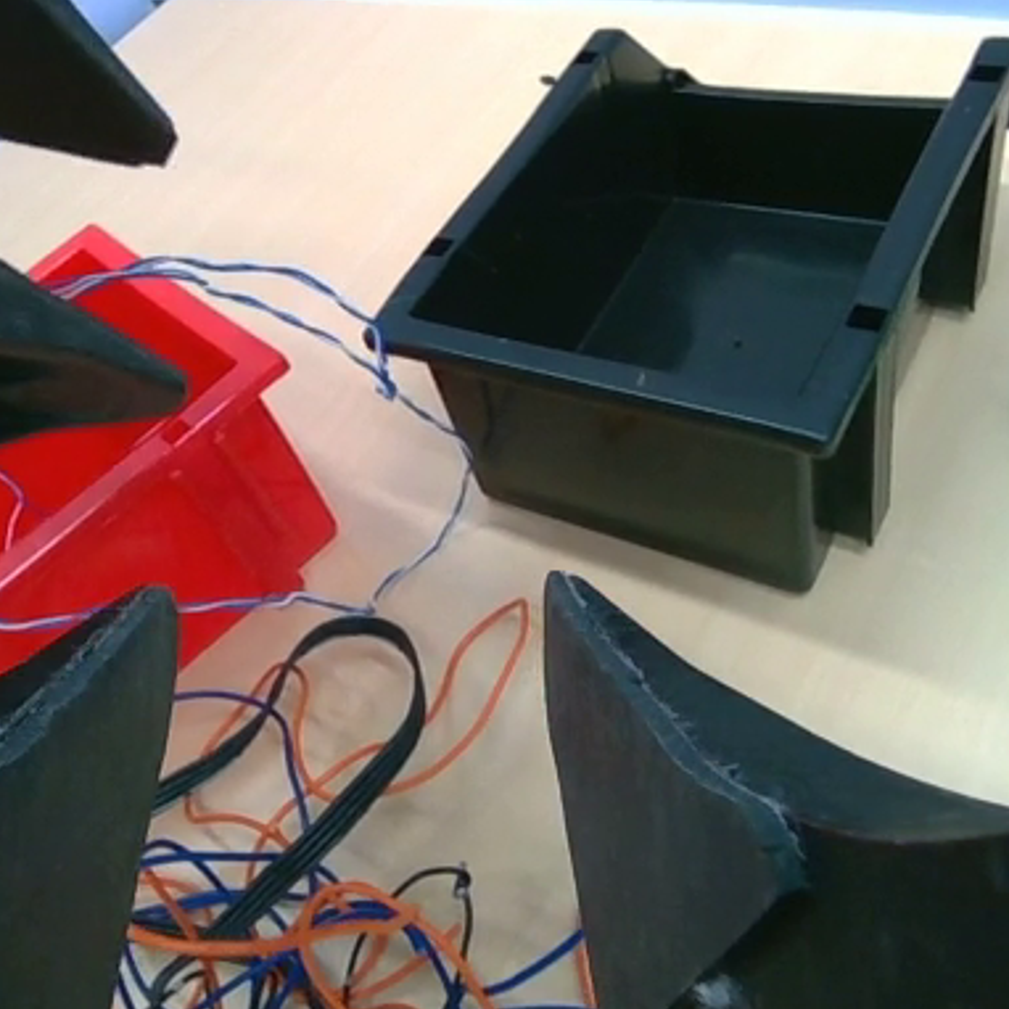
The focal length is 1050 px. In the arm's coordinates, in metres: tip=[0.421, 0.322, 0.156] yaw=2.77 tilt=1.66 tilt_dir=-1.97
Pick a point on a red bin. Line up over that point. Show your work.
Red bin: at (196, 503)
Spot straight below the gripper: (550, 942)
Offset right in the picture ≈ -0.072 m
Offset up in the picture ≈ 0.101 m
Picture right, in the arm's axes = (cos(yaw), sin(yaw)) = (cos(2.77), sin(2.77)) = (-0.932, 0.363)
Picture up, in the arm's axes = (-sin(yaw), cos(yaw)) = (-0.363, -0.932)
Move = offset right · picture right + offset up · picture up = -0.072 · (-0.932, 0.363) + 0.101 · (-0.363, -0.932) = (0.030, -0.120) m
Target = tip + move = (0.421, 0.322) + (0.030, -0.120) = (0.451, 0.202) m
Distance to move = √(0.030² + (-0.120)²) = 0.124 m
Lined up before moving (within 0.02 m)? 0.124 ≥ 0.02, so no
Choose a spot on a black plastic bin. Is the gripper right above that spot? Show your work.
Black plastic bin: at (656, 318)
Spot straight below the gripper: (550, 942)
Offset right in the picture ≈ 0.061 m
Offset up in the picture ≈ 0.189 m
Picture right, in the arm's axes = (cos(yaw), sin(yaw)) = (cos(2.77), sin(2.77)) = (-0.932, 0.363)
Picture up, in the arm's axes = (-sin(yaw), cos(yaw)) = (-0.363, -0.932)
Move = offset right · picture right + offset up · picture up = 0.061 · (-0.932, 0.363) + 0.189 · (-0.363, -0.932) = (-0.125, -0.154) m
Target = tip + move = (0.421, 0.322) + (-0.125, -0.154) = (0.296, 0.168) m
Distance to move = √((-0.125)² + (-0.154)²) = 0.198 m
Lined up (within 0.02 m)? 0.198 ≥ 0.02, so no
